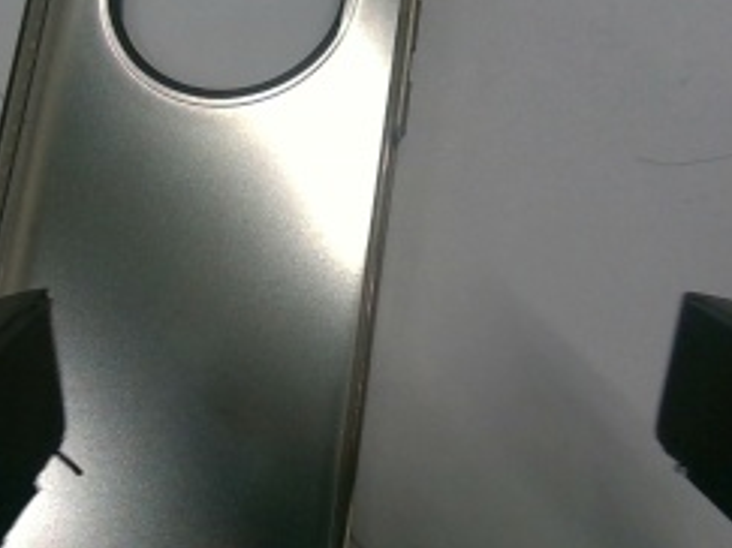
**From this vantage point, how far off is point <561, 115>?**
Its depth is about 5.2 inches.

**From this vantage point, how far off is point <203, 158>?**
Its depth is about 5.2 inches.

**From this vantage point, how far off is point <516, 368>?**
Its depth is about 4.8 inches.

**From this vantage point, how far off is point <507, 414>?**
Its depth is about 4.8 inches.

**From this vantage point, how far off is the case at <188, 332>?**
Its depth is about 4.9 inches.

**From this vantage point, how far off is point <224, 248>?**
Its depth is about 5.0 inches.

